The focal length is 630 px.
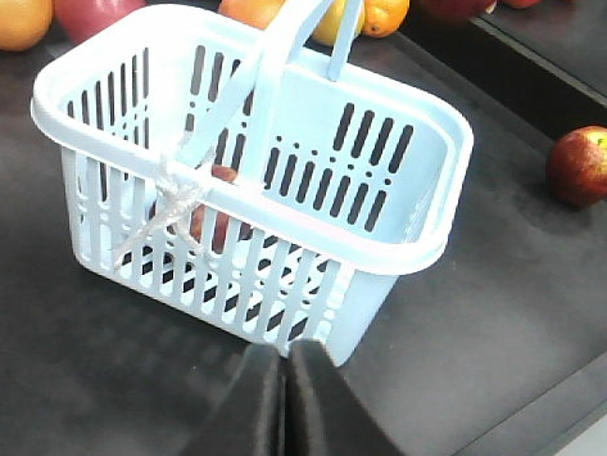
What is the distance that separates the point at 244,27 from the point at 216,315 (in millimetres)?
228

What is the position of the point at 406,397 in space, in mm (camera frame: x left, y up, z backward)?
(-74, -123, -463)

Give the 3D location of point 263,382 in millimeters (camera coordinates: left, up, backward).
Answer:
(6, -24, -96)

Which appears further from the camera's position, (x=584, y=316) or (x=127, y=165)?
(x=584, y=316)

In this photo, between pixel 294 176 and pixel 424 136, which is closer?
pixel 424 136

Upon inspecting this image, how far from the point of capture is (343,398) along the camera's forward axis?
0.093 meters

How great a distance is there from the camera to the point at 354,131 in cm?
50.6

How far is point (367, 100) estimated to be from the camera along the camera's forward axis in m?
0.491

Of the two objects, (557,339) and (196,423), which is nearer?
(196,423)

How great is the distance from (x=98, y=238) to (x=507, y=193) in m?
0.445

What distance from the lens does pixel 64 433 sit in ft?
1.253

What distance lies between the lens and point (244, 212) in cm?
34.8

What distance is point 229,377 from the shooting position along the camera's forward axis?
0.438 meters

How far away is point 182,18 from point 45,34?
25.5 cm

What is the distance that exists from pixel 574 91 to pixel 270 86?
0.579m

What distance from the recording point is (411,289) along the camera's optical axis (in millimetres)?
545

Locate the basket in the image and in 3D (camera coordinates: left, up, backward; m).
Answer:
(55,87), at (0.158, 0.089, -0.398)

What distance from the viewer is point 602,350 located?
1.790 ft
